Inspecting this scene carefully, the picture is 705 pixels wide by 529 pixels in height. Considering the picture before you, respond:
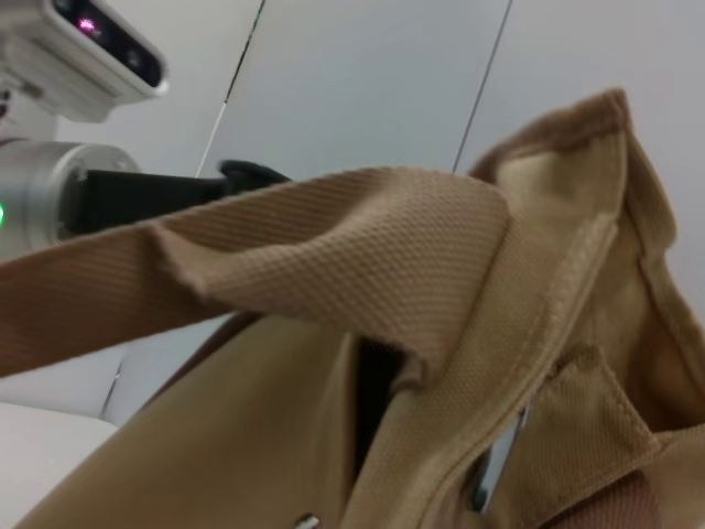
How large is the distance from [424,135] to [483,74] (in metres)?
0.09

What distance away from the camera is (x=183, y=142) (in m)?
0.92

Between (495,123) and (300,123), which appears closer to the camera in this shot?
(495,123)

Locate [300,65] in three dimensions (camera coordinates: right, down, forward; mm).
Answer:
(-82, -275, 917)

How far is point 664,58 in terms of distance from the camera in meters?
0.63

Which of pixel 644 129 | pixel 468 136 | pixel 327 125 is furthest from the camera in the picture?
pixel 327 125

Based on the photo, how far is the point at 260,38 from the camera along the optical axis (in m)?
0.98

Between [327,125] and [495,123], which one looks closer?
[495,123]

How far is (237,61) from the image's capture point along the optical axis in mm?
971

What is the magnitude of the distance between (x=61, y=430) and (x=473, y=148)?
0.60 meters

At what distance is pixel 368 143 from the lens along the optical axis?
800 mm

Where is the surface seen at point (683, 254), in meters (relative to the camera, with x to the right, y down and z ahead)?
(0.270, -0.010, 0.563)

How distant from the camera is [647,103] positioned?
0.62 meters

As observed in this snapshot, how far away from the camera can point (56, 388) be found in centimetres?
87.3

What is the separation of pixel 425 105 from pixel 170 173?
14.48 inches

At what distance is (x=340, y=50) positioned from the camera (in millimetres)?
881

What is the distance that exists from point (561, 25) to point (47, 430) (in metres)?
0.75
